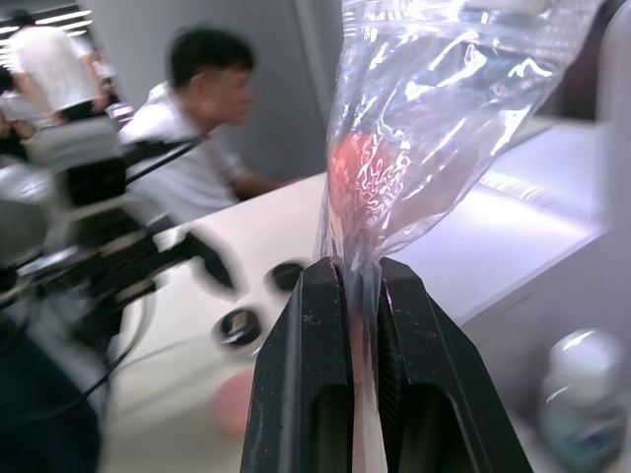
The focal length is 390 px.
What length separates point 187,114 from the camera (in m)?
0.946

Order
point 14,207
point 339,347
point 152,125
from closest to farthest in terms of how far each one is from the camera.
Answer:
point 339,347, point 14,207, point 152,125

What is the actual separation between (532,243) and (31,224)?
0.332 meters

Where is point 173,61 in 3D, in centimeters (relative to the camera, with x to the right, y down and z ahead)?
(-34.0, -40.1, 89.9)

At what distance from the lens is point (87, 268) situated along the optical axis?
248 mm

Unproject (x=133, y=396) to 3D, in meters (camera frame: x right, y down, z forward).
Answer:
(-0.186, 0.166, 0.387)

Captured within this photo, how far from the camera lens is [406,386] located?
0.058 m

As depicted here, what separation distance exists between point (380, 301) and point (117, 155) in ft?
0.760

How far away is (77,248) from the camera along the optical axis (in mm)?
245

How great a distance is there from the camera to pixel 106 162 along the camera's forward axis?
0.242 meters

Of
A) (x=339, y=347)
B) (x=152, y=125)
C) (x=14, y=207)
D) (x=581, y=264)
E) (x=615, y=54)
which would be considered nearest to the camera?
(x=339, y=347)

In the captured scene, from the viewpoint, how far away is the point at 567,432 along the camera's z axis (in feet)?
0.618

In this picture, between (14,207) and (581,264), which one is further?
(14,207)

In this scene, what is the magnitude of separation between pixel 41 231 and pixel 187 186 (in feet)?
2.406

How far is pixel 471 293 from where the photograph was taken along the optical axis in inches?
8.63

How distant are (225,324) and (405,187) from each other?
0.357 meters

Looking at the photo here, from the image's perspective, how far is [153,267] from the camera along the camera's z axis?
0.876 feet

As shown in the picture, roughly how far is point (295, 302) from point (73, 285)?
0.764 ft

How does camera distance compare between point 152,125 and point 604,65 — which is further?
point 152,125

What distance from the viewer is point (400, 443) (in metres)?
0.063

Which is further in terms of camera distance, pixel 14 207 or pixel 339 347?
pixel 14 207

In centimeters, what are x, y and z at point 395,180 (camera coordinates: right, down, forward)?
(1.8, -1.2, 8.9)

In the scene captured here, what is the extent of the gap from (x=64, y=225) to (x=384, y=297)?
23.9cm
